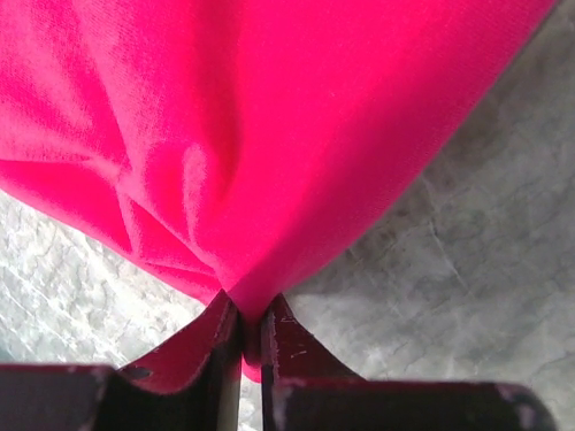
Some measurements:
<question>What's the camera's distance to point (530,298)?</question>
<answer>around 4.8 in</answer>
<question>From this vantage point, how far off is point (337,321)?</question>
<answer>around 5.9 in</answer>
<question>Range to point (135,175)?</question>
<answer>around 5.4 in</answer>
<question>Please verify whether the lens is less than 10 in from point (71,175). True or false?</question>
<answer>true</answer>
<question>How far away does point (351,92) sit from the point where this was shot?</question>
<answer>around 4.3 in</answer>
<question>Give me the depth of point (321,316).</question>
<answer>around 6.0 in</answer>
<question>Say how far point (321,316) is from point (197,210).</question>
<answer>around 2.2 in</answer>
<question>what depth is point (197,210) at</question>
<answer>around 5.3 in</answer>
